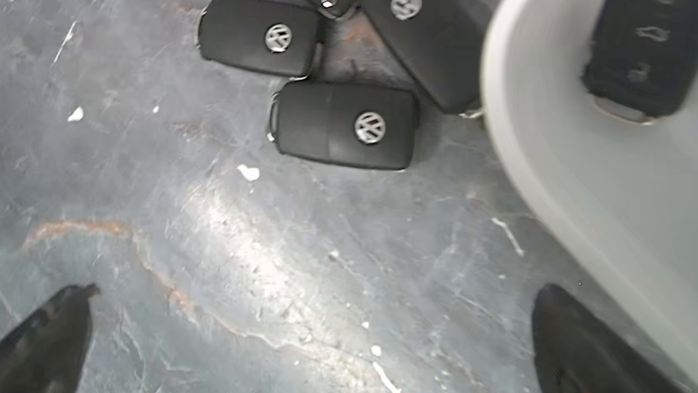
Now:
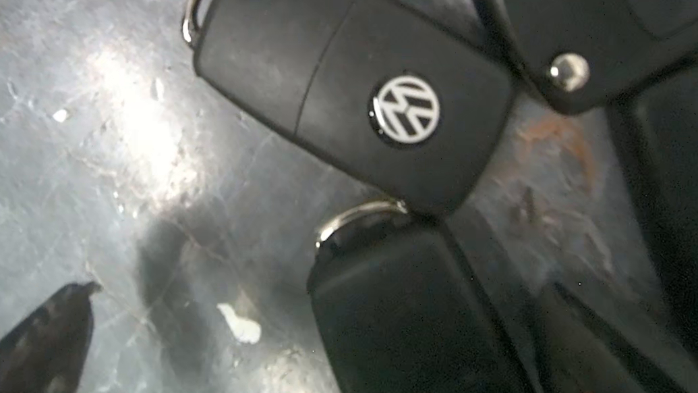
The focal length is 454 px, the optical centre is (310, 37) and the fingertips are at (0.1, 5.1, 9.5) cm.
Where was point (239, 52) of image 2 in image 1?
[214, 42]
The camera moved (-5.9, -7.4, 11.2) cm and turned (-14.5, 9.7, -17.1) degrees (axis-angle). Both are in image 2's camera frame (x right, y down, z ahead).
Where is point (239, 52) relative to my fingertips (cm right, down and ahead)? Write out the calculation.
In image 1: (214, 42)
Lens distortion: small
Corrected for the turn = (214, 42) rotated by (14.5, -9.7, 17.1) degrees = (146, -120)
Parallax in y = -120 - 52 = -172 px
Pixels from centre = -120 - 37 = -157 px
Depth = (focal length * move down - pixels from centre * move ahead) / parallax = (454 * (-7.4) - (-157) * 11.2) / (-172) = (-3359.6 - (-1758.4)) / (-172) = -1601.2 / (-172) = 9.3 cm
Right of the camera = (x - centre x) * depth / focal length = (239 - 310) * 9.3 / 454 = -1.5 cm
Down from the camera = (y - centre y) * depth / focal length = (52 - 37) * 9.3 / 454 = 0.3 cm
From the fingertips = (right, down, depth) - fingertips = (-1.5, 0.3, 9.3) - (0.1, 5.1, 9.5) = (-1.6, -4.8, -0.2) cm
Between the fingers? no
